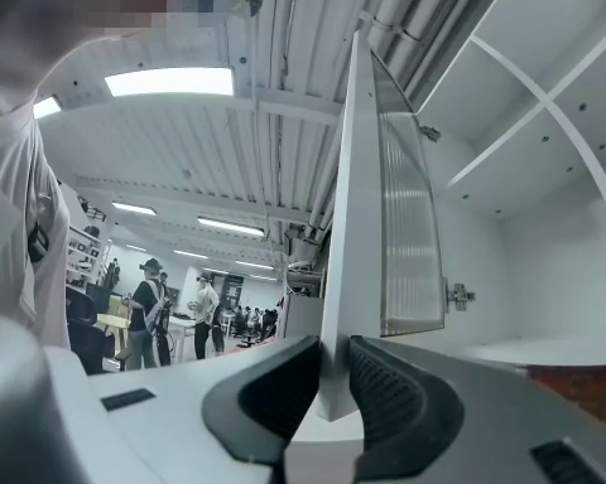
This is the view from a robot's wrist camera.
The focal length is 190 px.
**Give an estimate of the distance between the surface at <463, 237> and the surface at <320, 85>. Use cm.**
About 162.6 cm.

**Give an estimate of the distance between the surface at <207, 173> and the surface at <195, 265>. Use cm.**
About 206.4 cm.

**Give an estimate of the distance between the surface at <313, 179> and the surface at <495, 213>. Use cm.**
About 223.1 cm.

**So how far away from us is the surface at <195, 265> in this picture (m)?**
About 3.778 m.

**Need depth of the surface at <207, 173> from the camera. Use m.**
About 2.578 m.

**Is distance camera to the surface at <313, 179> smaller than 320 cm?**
Yes.

